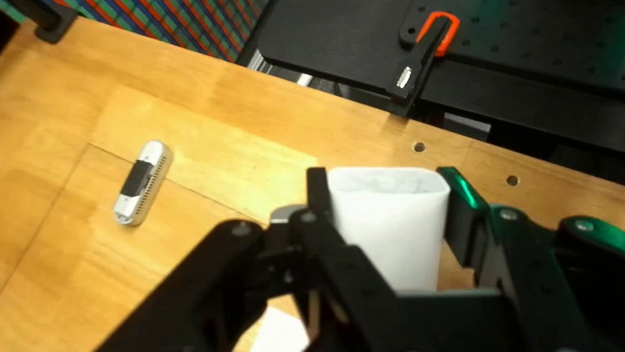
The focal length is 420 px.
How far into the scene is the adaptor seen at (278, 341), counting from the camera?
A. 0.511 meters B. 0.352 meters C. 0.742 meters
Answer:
B. 0.352 meters
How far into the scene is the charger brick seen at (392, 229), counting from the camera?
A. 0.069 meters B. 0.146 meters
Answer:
B. 0.146 meters
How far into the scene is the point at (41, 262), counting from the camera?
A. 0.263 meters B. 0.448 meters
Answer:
B. 0.448 meters
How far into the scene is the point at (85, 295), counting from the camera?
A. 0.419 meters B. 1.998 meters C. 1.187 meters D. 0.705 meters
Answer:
A. 0.419 meters
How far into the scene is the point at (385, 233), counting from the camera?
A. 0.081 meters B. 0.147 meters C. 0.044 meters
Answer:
B. 0.147 meters
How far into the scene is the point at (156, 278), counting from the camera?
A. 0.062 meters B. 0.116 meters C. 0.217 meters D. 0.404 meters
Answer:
D. 0.404 meters
